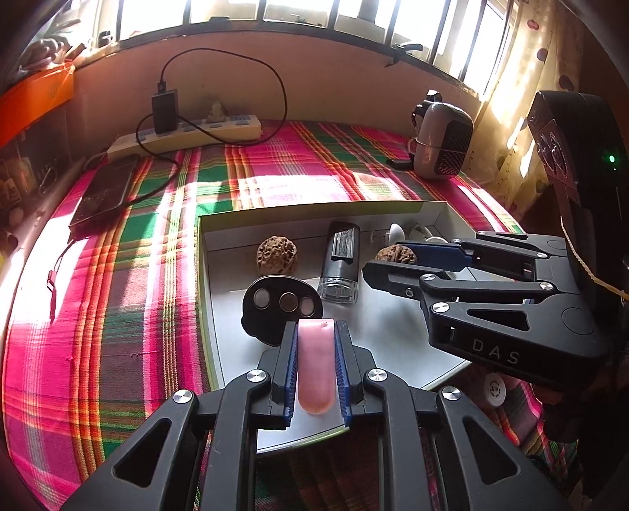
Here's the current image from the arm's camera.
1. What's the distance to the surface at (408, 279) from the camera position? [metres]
Depth: 0.123 m.
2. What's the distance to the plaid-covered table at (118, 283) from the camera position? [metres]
Depth: 0.143 m.
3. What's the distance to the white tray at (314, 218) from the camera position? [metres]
Depth: 0.189 m.
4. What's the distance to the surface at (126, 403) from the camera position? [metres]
Depth: 0.094 m.
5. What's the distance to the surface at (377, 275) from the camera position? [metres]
Depth: 0.145 m.
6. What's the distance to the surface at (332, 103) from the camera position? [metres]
Depth: 0.438 m.
